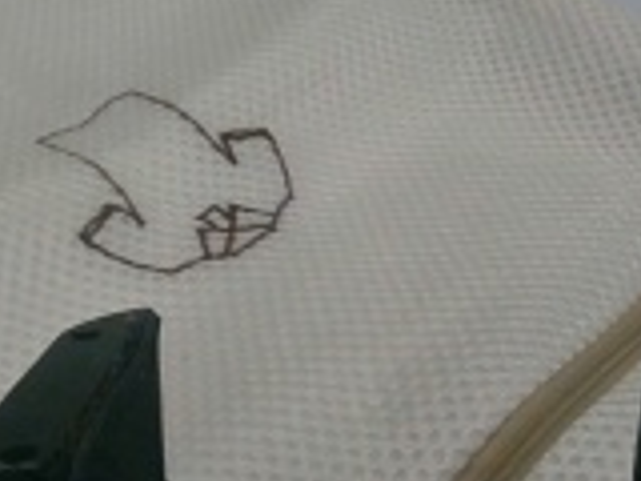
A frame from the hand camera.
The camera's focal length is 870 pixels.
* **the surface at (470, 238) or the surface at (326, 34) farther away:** The surface at (326, 34)
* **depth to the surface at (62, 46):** 10.8 inches
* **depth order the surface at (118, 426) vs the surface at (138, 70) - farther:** The surface at (138, 70)
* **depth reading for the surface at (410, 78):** 11.1 inches
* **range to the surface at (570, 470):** 6.9 inches
